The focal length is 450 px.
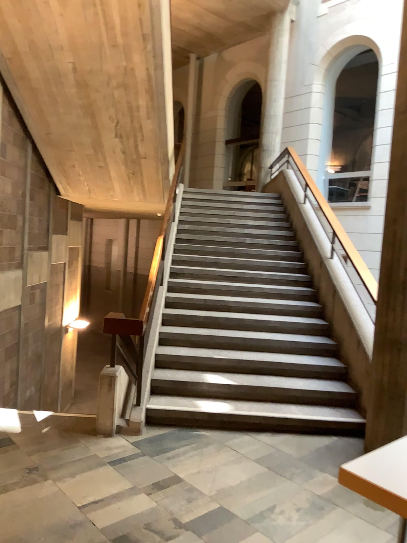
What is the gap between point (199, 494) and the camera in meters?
2.83

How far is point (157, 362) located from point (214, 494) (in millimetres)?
1716

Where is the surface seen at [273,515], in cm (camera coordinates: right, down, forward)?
(42, 148, 265)

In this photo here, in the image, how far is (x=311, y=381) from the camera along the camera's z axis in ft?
14.2

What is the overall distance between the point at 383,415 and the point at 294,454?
744 millimetres

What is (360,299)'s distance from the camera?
14.7 feet

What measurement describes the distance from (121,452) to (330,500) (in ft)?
4.92

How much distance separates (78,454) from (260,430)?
1525mm

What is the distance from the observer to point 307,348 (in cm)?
471

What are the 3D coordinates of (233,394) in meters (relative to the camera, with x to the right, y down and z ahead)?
(0.29, 1.21, 4.22)

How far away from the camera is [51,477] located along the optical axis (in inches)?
114

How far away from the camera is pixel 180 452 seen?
3379 mm

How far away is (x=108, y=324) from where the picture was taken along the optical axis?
156 inches

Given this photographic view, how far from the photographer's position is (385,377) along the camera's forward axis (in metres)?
3.40

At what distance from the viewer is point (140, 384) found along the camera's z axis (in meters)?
4.06

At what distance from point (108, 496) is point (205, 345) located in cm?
210

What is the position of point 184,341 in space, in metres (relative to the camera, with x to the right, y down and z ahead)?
(-0.19, 0.79, 4.68)
